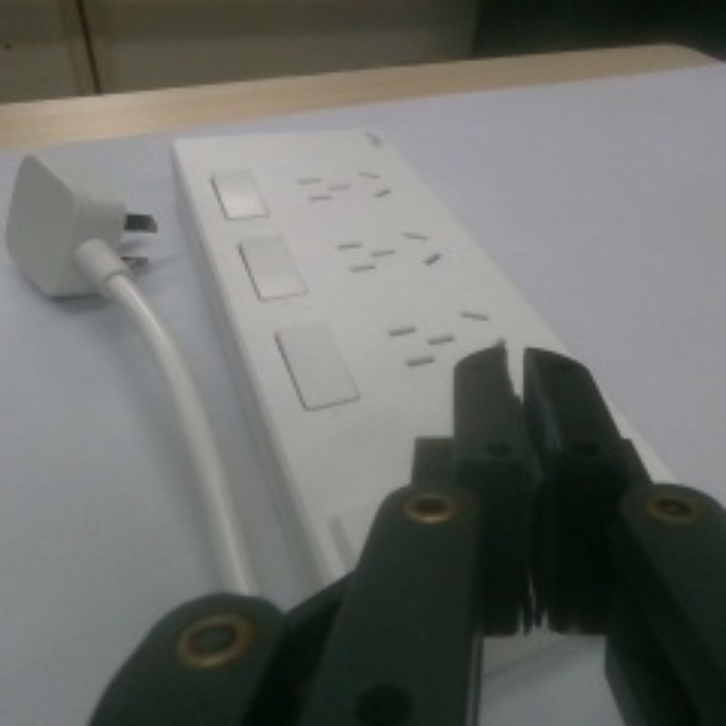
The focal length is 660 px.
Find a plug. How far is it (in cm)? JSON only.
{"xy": [65, 210], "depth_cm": 19.3}
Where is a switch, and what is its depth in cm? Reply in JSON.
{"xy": [307, 340], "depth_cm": 17.5}
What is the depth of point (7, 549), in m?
0.148
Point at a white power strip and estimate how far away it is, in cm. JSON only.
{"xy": [358, 291], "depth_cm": 19.5}
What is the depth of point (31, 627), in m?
0.136
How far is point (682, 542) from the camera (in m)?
0.069
